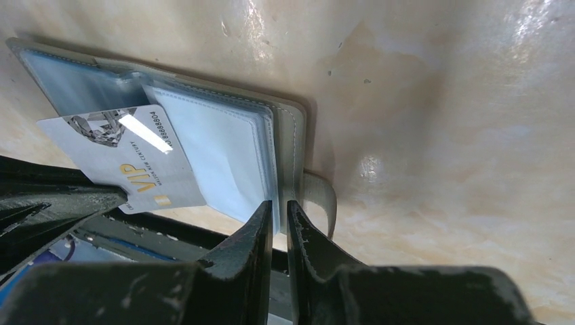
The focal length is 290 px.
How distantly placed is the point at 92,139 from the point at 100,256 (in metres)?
0.45

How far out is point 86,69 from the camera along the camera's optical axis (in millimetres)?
132

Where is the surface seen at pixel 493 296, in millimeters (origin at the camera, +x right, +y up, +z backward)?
(22, -14, -31)

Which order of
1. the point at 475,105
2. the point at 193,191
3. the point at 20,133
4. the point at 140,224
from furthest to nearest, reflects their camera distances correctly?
the point at 140,224 > the point at 20,133 > the point at 193,191 > the point at 475,105

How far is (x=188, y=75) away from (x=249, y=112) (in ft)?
0.12

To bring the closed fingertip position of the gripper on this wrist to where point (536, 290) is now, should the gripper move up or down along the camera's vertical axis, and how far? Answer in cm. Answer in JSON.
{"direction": "down", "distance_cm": 4.0}

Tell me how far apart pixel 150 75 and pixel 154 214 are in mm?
191

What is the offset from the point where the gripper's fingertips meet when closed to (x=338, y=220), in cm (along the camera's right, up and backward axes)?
(3.2, -1.0, -1.1)

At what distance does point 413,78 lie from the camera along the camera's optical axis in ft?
0.29

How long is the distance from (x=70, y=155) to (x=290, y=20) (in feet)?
0.42

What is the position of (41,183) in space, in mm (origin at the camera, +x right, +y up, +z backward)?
(-126, -10, -148)

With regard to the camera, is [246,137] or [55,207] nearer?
[246,137]

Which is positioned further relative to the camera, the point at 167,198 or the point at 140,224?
the point at 140,224

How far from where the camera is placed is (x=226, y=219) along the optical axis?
0.705 feet

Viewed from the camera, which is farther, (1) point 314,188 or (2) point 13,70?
(2) point 13,70

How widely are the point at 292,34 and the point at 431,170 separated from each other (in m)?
0.07

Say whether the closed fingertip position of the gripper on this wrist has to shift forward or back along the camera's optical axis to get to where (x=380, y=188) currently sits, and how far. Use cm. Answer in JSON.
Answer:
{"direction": "back", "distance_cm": 1.9}

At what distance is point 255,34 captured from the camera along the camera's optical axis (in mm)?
99

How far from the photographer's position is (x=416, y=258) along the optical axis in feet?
0.52

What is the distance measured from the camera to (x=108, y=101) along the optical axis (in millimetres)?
138

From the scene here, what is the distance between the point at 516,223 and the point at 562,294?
55 millimetres

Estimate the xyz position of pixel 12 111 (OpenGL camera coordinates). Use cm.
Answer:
(-21.4, 4.1, -22.6)

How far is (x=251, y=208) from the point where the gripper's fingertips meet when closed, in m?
0.02

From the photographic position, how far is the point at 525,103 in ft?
0.27

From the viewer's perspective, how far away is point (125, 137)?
14.1cm

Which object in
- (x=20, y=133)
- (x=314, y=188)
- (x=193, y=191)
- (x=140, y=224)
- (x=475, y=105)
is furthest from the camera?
(x=140, y=224)

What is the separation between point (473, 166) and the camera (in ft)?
0.34
